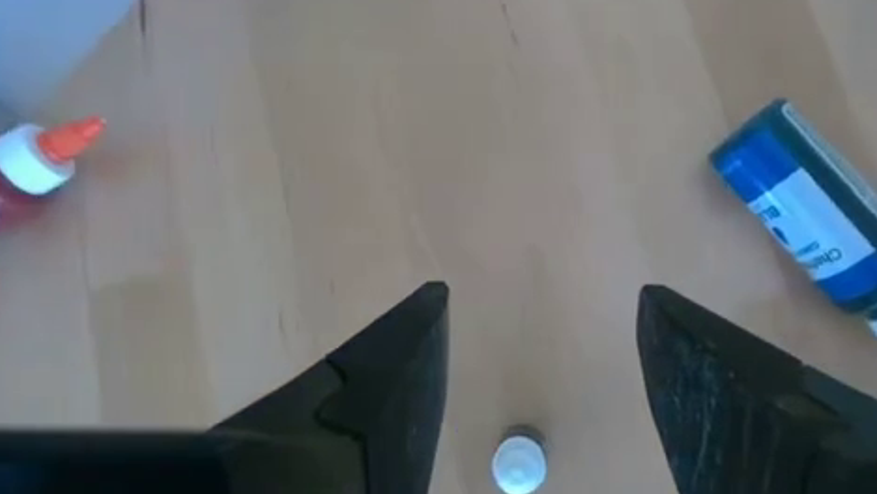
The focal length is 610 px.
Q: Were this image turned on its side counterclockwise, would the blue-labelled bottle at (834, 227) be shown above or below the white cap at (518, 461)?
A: above
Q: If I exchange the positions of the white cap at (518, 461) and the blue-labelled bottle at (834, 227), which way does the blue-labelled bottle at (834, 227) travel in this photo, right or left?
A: left
